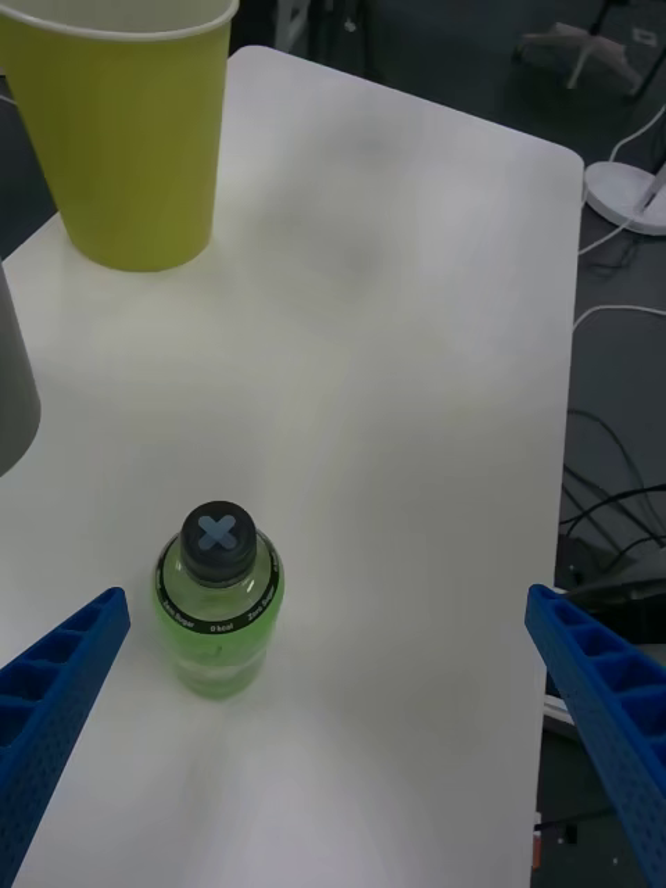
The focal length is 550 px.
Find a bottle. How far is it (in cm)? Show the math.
Position in the image: (218, 597)
Endpoints: (155, 580), (276, 616)
Apparent size = √((276 − 155)² + (616 − 580)²) = 126 px
Actual size ≈ 5.8 cm
Distance from the camera = focal length × actual size / apparent size = 550 × 5.8 / 126 = 25.3 cm
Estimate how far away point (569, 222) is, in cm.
77.4
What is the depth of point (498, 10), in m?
3.521
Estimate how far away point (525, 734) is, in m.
0.385
